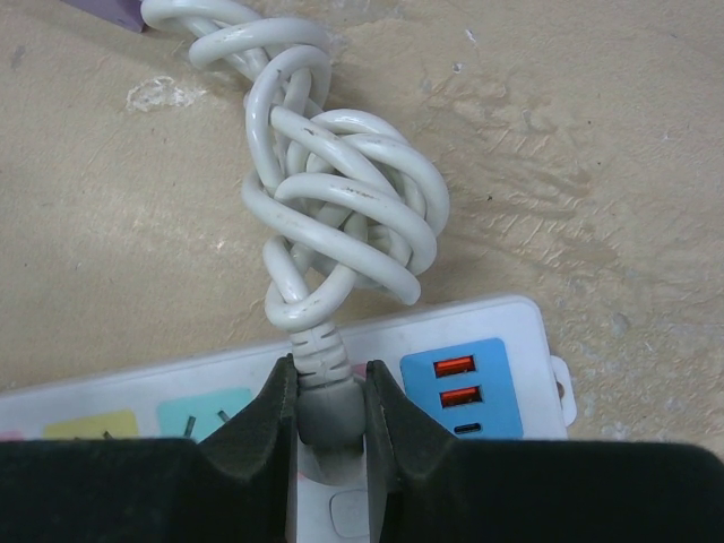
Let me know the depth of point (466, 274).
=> approximately 19 centimeters
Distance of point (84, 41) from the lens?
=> approximately 20 centimeters
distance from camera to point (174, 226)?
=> approximately 19 centimeters
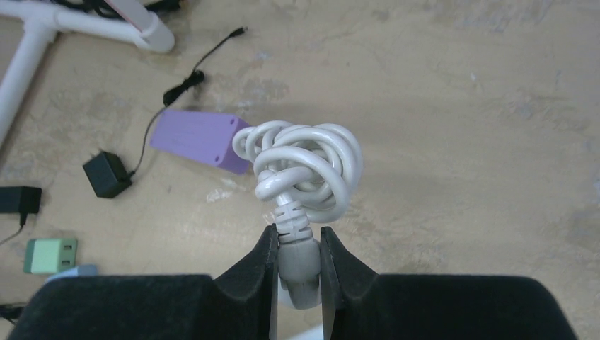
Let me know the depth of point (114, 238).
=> approximately 38 centimeters
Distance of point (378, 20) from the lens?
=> approximately 38 centimeters
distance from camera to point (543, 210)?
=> approximately 32 centimeters
